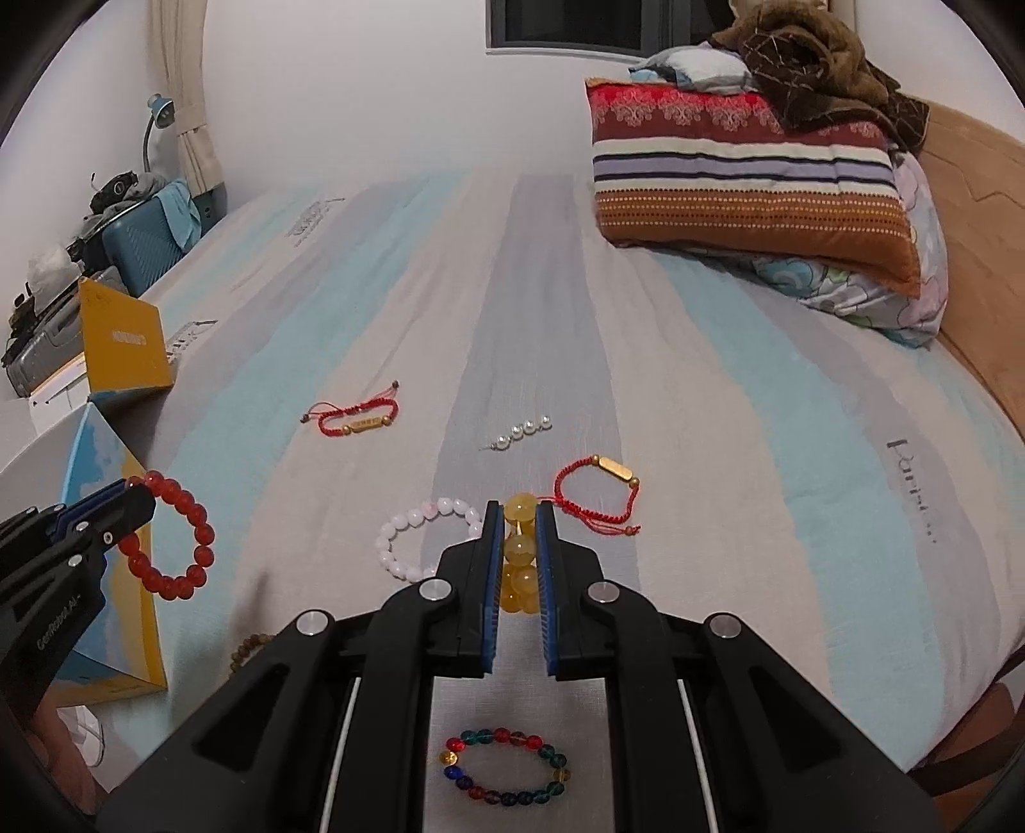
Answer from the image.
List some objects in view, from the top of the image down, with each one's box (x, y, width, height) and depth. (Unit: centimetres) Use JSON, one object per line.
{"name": "striped pillow", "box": [587, 79, 333, 219], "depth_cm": 57.6}
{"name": "red string bracelet", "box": [300, 381, 99, 55], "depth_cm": 34.8}
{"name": "pearl hair clip", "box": [480, 415, 72, 36], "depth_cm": 31.9}
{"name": "red string bracelet", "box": [541, 454, 100, 82], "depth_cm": 27.3}
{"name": "white bead bracelet", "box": [375, 498, 108, 85], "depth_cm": 27.2}
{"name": "brown bead bracelet", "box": [230, 633, 44, 41], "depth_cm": 19.0}

